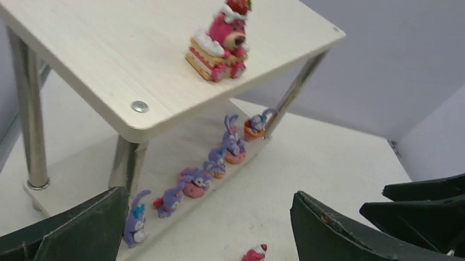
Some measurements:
### Is the metal leg @ <25, 68> located at the right of the gripper, in this picture? Yes or no?
no

### Quick sanity check: is the purple bunny @ <134, 234> closer than 50 cm to the end effector tips? Yes or no?
yes

### How far should the end effector advance along its axis to be level with the metal leg @ <25, 68>?
about 17.7 cm

